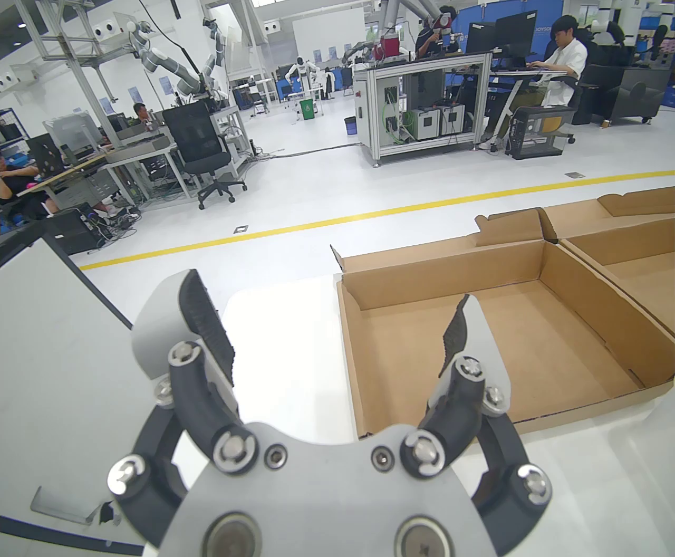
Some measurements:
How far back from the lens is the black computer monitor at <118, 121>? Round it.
149 inches
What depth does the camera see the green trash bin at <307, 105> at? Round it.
212 inches
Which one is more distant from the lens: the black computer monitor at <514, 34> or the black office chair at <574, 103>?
the black office chair
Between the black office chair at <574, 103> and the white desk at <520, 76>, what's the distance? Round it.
34 inches
